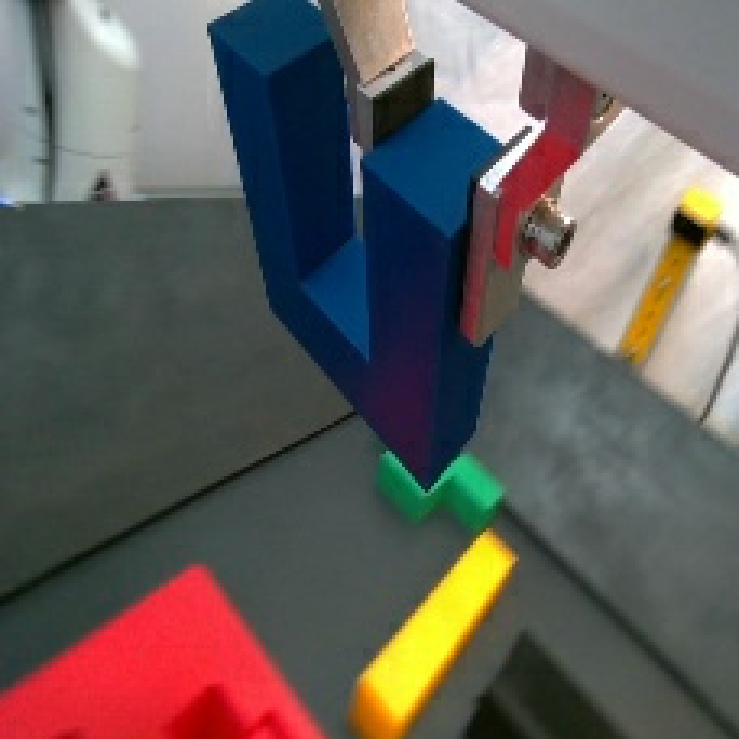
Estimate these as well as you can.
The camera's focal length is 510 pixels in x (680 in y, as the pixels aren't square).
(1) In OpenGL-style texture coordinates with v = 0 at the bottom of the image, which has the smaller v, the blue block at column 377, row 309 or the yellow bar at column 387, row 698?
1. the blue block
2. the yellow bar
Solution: 2. the yellow bar
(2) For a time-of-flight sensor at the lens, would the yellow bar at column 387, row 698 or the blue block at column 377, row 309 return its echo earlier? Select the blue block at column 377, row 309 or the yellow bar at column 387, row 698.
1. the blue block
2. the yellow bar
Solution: 1. the blue block
